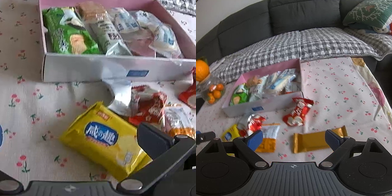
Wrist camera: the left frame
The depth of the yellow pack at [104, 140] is 20 centimeters.
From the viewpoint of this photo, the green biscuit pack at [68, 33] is 24 centimeters away.
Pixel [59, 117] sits 22 centimeters from the camera.
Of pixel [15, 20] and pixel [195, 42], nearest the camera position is pixel [15, 20].
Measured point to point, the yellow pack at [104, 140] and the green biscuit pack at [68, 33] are 13 centimeters apart.
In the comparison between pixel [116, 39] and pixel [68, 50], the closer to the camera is pixel [68, 50].
